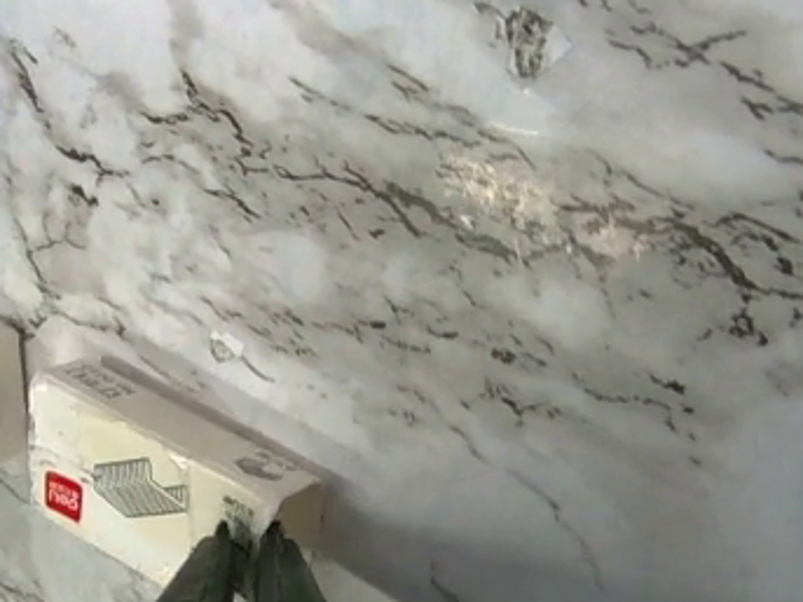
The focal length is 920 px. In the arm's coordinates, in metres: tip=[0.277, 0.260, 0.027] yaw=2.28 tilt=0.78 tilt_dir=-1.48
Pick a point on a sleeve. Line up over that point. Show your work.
Sleeve: pixel (155, 483)
Where the gripper would land: (298, 524)
Error right in the picture ≈ -0.018 m
Error up in the picture ≈ 0.009 m
Picture right, in the arm's axes = (cos(yaw), sin(yaw)) = (cos(2.28), sin(2.28)) = (-0.651, 0.759)
Picture up, in the arm's axes = (-sin(yaw), cos(yaw)) = (-0.759, -0.651)
Move = error right × picture right + error up × picture up = -0.018 × (-0.651, 0.759) + 0.009 × (-0.759, -0.651) = (0.005, -0.020) m
Target = tip + move = (0.277, 0.260) + (0.005, -0.020) = (0.282, 0.240) m
Distance to move = √(0.005² + (-0.020)²) = 0.021 m
Lined up before the move (within 0.02 m)? 0.021 ≥ 0.02, so no
